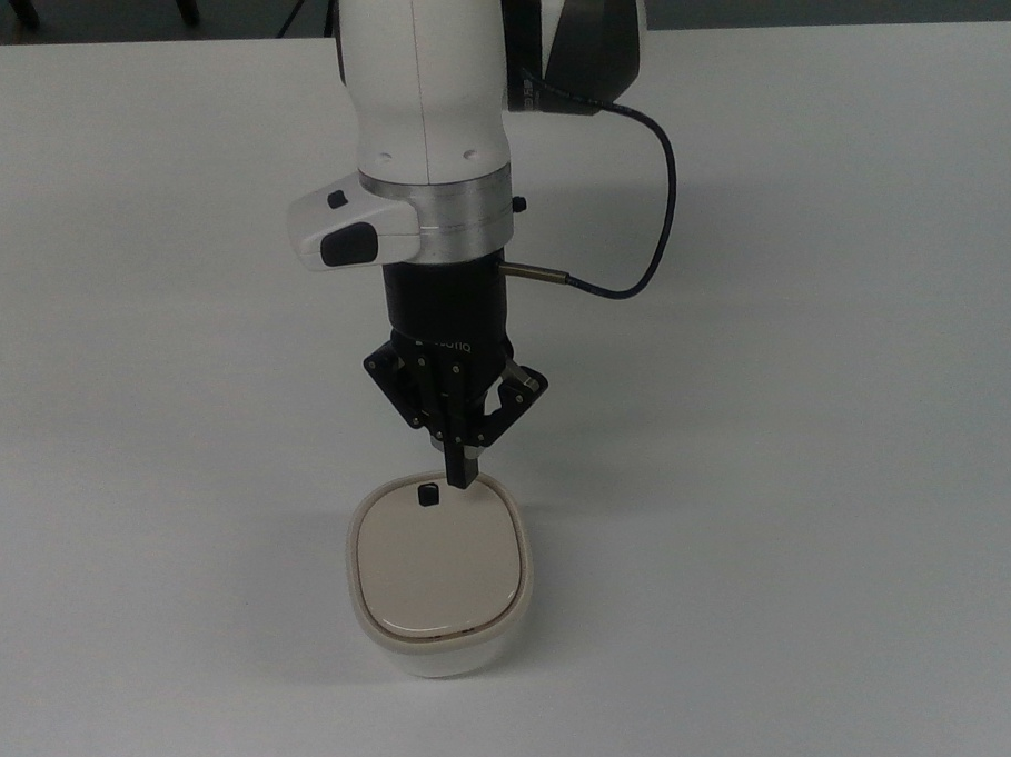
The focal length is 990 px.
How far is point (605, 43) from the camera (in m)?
0.58
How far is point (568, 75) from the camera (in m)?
0.59
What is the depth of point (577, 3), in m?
0.57
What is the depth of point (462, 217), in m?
0.55
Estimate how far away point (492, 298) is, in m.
0.59
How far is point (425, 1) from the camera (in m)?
0.49
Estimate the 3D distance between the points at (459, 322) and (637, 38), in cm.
20.2
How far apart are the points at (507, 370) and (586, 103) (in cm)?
17.4
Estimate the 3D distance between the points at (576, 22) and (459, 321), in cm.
18.6
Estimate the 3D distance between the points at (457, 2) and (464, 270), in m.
0.15
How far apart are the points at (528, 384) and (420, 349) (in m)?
0.07
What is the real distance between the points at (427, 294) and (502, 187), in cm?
7.5
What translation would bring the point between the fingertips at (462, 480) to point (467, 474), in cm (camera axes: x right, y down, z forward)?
0.5, -0.6, -1.6
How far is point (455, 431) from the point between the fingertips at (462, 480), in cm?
5.1
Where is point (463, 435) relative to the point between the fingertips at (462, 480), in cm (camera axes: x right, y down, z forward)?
0.4, -3.3, -3.9
